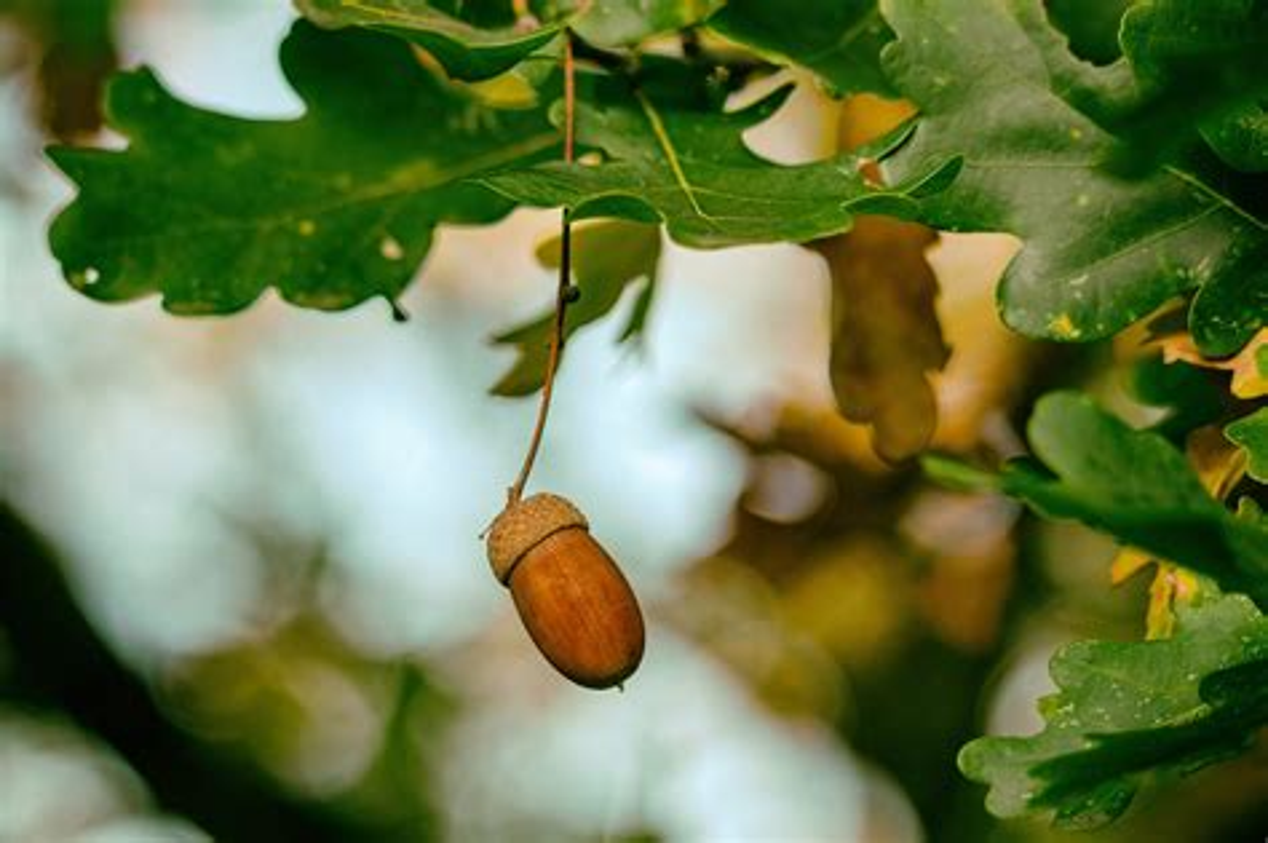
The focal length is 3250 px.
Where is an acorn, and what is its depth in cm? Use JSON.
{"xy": [568, 590], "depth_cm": 46.7}
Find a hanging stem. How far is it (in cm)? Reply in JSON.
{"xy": [565, 276], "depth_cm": 46.4}
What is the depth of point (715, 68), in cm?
50.1
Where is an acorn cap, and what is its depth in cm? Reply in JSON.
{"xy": [528, 528], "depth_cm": 48.6}
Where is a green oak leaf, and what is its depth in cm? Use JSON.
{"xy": [287, 183], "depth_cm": 52.9}
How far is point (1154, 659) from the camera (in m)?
0.417
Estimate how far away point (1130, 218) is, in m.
0.436
